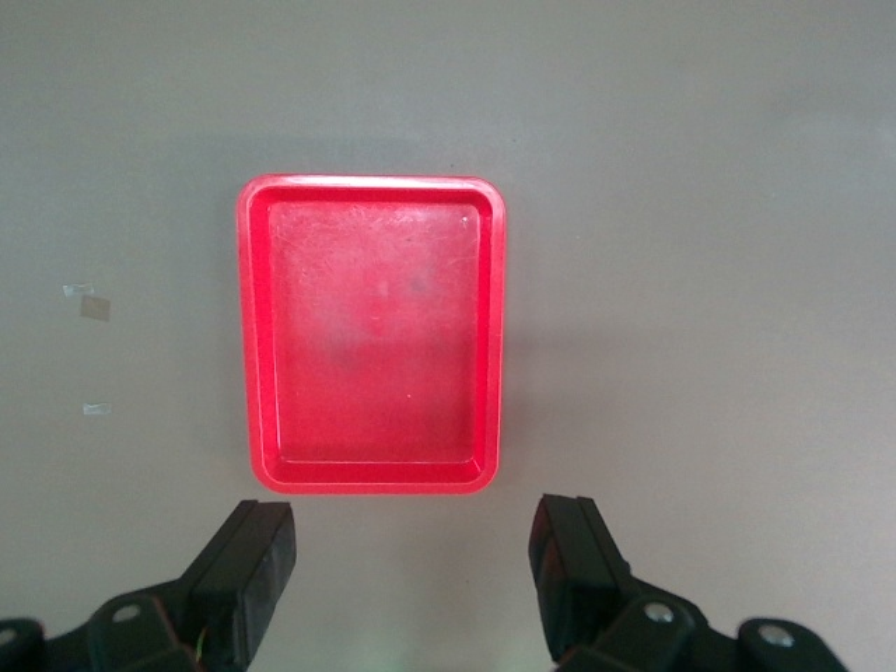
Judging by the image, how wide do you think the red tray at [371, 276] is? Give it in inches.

10.3in

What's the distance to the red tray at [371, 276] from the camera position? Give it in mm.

570mm

